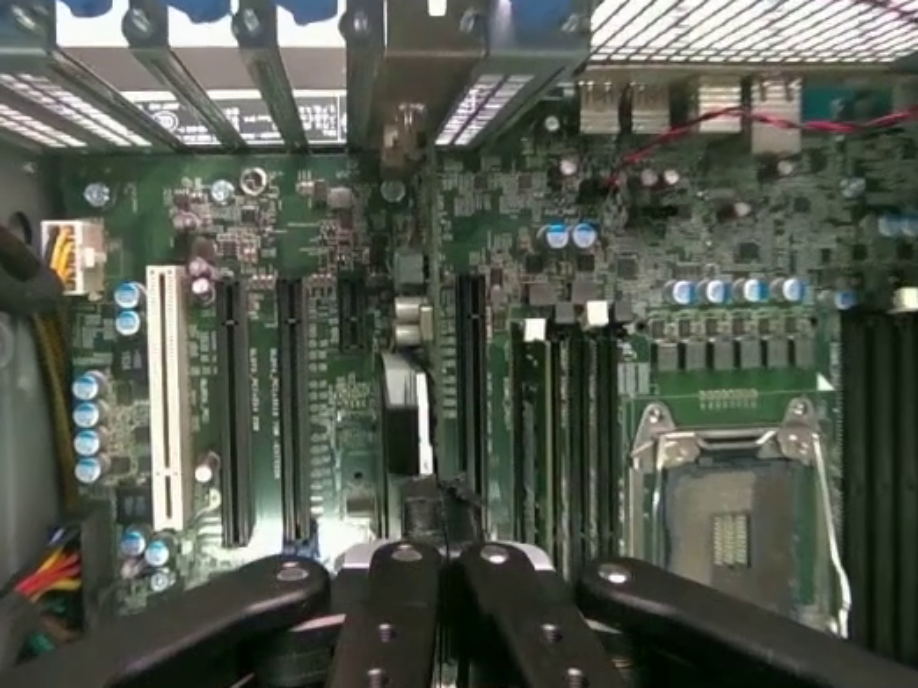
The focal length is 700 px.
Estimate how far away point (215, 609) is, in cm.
9.0
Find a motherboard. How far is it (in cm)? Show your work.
Pixel: (574, 329)
Edges: (73, 340), (841, 361)
Span in pixels = √((841 − 73)² + (361 − 340)²) = 768 px
True span ≈ 27.5 cm
Distance = focal length × true span ÷ span in pixels = 700 × 27.5 ÷ 768 = 25.1 cm
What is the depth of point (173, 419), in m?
0.225
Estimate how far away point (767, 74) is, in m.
0.219
